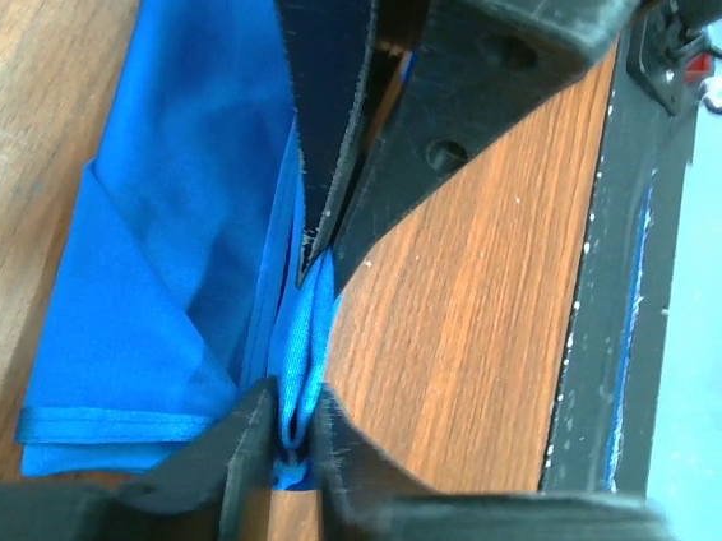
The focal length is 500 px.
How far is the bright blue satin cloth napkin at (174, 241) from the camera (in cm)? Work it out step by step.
Real size ≈ 7.9 cm
Endpoints: (72, 226), (332, 266)
Size in pixels = √((332 − 72)² + (266 − 226)²) = 263 px
Depth = focal length × real size ÷ size in pixels = 500 × 7.9 ÷ 263 = 15.0 cm
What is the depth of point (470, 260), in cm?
25.8
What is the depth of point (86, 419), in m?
0.13
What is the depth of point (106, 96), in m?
0.16
